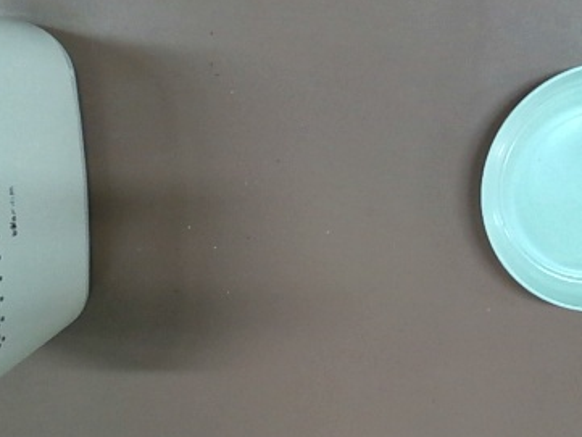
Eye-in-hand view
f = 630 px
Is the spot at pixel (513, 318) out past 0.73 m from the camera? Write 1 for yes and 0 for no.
0

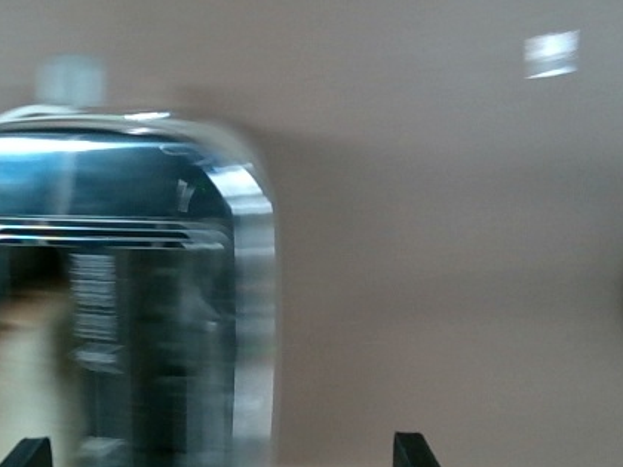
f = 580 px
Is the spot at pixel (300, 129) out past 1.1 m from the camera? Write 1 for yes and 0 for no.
0

